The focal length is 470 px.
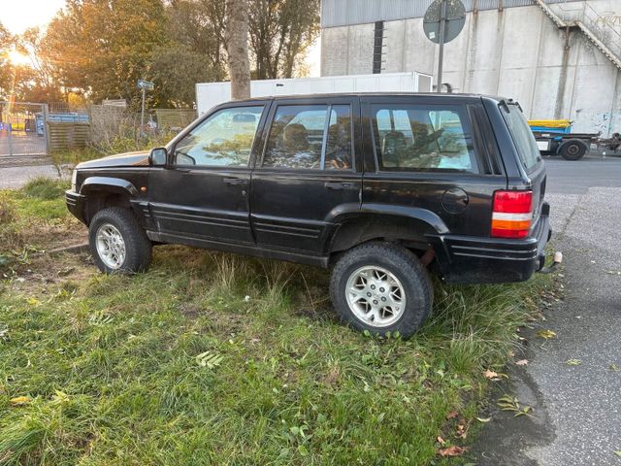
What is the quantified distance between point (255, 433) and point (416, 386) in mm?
1058

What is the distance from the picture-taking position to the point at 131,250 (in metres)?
4.64

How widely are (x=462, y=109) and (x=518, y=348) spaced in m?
1.86

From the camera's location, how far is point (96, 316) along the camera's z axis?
3.62 m

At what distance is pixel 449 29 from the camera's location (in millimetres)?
6199

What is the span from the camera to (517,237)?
3135mm

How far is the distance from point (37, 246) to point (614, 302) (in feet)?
19.9

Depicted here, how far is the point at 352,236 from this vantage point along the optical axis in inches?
144

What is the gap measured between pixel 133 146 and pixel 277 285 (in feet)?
20.1

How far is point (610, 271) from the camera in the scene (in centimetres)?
516

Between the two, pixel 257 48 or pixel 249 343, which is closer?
pixel 249 343

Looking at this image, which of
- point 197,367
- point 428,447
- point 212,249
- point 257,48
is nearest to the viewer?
point 428,447

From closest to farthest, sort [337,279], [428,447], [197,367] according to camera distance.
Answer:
[428,447] < [197,367] < [337,279]

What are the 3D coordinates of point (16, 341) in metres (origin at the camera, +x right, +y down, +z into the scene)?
(-2.03, 0.75, 3.27)

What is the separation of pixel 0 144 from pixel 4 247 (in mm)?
14053

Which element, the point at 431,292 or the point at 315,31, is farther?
the point at 315,31

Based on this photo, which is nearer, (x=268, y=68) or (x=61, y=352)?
(x=61, y=352)

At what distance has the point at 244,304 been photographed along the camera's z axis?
4039mm

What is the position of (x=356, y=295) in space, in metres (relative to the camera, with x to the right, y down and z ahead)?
(0.35, 0.48, 3.64)

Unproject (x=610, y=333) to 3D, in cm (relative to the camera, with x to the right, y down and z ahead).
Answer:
(242, 81, 382)

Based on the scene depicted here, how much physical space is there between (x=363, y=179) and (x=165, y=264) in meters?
2.57

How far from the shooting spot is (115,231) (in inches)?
187

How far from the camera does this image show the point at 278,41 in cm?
3441
